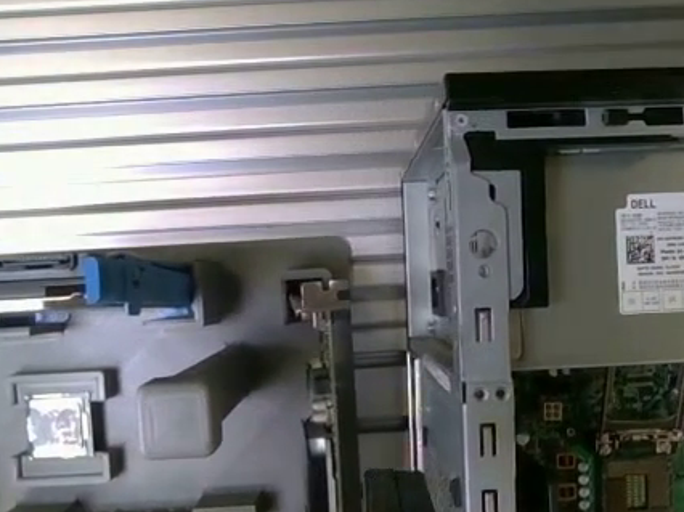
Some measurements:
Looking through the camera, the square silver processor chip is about 36 cm away.
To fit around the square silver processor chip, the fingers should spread 4 cm.
